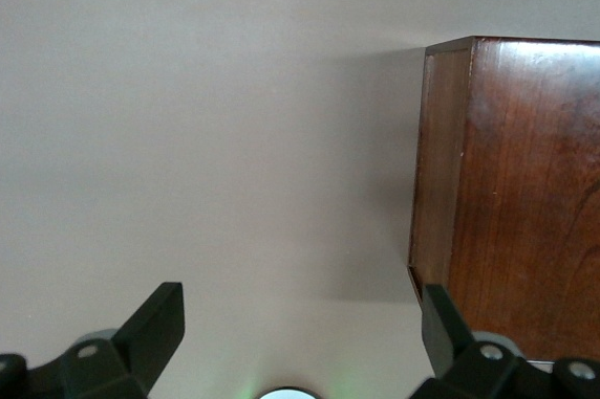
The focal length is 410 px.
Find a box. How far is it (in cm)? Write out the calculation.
Pixel: (556, 200)
Opposite edges: (531, 357), (546, 40)
Apparent size = √((546 - 531)² + (357 - 40)²) = 317 px
True size ≈ 33.7 cm
Depth = focal length · true size / apparent size = 410 · 33.7 / 317 = 43.6 cm
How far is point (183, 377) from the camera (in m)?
0.703
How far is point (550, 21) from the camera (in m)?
0.573
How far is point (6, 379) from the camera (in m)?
0.094
